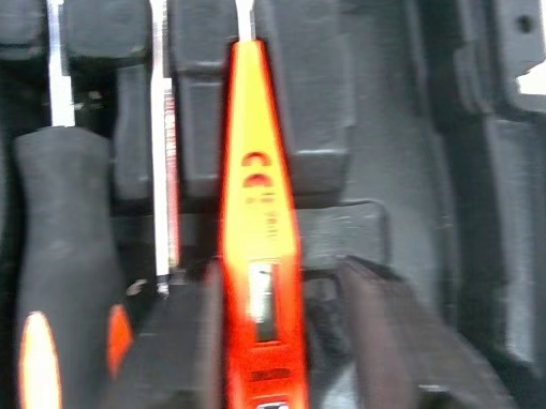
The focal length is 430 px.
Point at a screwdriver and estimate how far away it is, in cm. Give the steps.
Location: (260, 247)
Endpoints: (220, 244), (298, 240)
Apparent size = √((298 − 220)² + (244 − 240)²) = 78 px
Physical size ≈ 1.8 cm
Distance = focal length × physical size / apparent size = 430 × 1.8 / 78 = 9.9 cm
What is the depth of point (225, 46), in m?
0.10
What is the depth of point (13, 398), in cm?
9.1
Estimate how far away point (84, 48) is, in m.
0.09
